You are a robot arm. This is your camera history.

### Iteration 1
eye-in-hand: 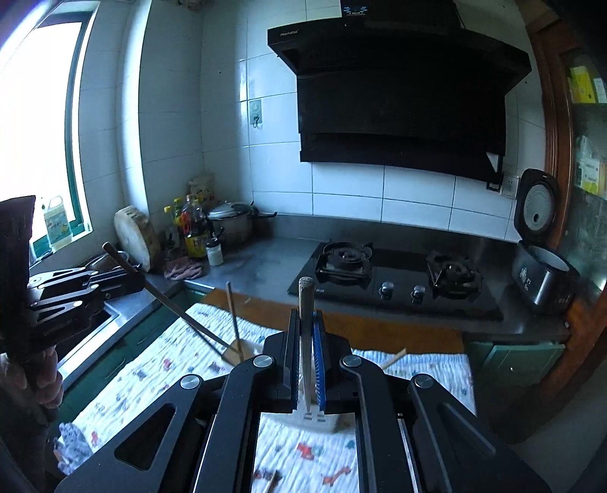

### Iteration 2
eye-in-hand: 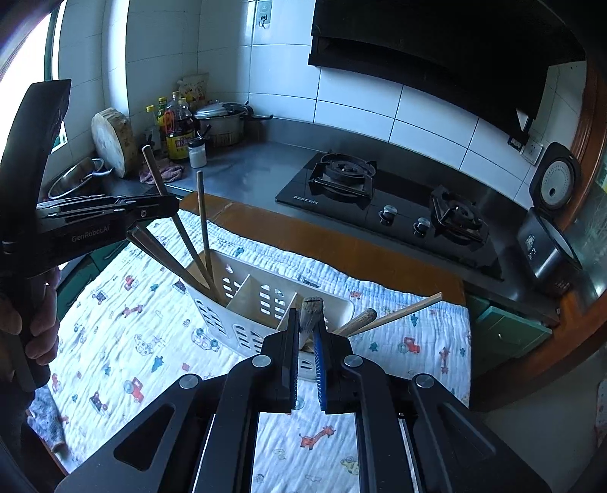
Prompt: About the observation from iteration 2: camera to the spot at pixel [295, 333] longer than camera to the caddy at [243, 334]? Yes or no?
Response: No.

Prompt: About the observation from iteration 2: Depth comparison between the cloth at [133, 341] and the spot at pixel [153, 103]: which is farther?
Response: The spot at pixel [153, 103].

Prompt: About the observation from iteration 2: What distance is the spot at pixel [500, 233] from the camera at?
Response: Estimated at 0.703 meters.

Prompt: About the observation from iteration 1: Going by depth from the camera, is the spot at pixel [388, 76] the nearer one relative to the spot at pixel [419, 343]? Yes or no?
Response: No.

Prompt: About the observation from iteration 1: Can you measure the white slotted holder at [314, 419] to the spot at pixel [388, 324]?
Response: 0.361 meters

